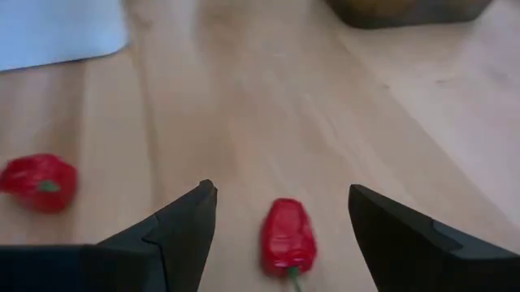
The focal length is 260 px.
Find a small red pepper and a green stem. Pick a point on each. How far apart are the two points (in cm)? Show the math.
Small red pepper: pixel (289, 251), depth: about 11.6 cm
Green stem: pixel (293, 270), depth: about 11.8 cm
Difference in the image plane: about 1.0 cm
Depth difference = 11.8 - 11.6 = 0.2 cm
Straight-line distance = sqrt(difference in the image plane^2 + depth difference^2) = sqrt(1.0^2 + 0.2^2) = 1.0 cm
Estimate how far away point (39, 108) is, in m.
0.19
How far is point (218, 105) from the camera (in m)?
0.20
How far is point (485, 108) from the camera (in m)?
0.21
